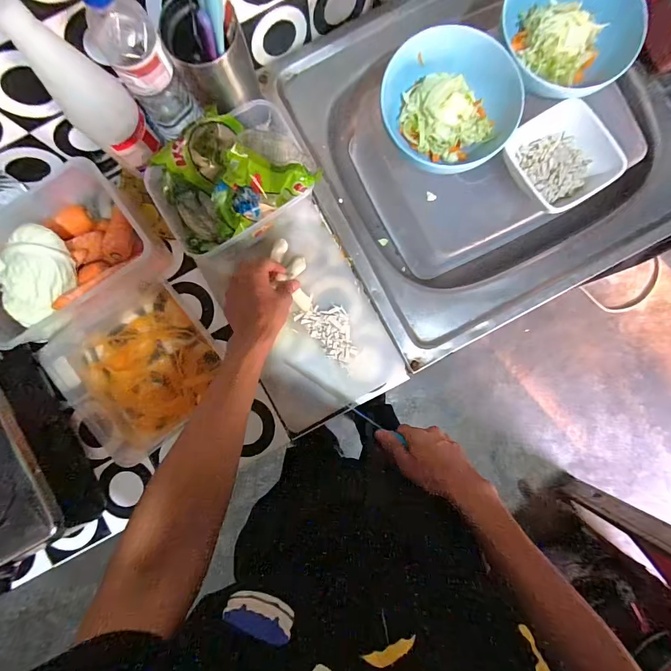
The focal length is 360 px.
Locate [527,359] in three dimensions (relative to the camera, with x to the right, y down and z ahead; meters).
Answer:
(0.690, 0.086, 1.305)

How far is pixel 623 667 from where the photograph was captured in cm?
30.2

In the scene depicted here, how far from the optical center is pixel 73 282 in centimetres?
47.4

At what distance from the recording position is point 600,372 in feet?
4.33

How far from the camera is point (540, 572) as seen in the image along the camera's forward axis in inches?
14.51

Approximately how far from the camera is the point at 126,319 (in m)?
0.53

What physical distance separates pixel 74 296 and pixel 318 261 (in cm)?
32.3

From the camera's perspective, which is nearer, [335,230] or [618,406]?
[335,230]

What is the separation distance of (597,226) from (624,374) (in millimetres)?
1071

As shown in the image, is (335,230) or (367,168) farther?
(367,168)

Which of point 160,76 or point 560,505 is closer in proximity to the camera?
point 160,76

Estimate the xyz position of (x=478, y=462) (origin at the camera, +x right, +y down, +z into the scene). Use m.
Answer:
(0.530, 0.468, 1.346)

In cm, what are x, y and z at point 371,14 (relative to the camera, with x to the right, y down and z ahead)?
(5.3, -47.1, 53.4)

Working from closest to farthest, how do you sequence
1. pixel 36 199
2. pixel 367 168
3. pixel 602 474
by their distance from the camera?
pixel 36 199, pixel 367 168, pixel 602 474

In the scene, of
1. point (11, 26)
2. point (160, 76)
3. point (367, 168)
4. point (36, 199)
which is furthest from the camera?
point (367, 168)

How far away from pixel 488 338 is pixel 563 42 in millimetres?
1016

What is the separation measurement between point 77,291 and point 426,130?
48.9cm

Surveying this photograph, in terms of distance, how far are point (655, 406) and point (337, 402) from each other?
4.614ft

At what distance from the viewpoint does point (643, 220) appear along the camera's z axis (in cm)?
51.8

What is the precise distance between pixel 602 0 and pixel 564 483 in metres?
1.36

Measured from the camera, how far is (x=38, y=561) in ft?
1.77

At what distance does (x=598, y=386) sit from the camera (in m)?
1.32

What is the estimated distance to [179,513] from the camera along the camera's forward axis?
29.4cm
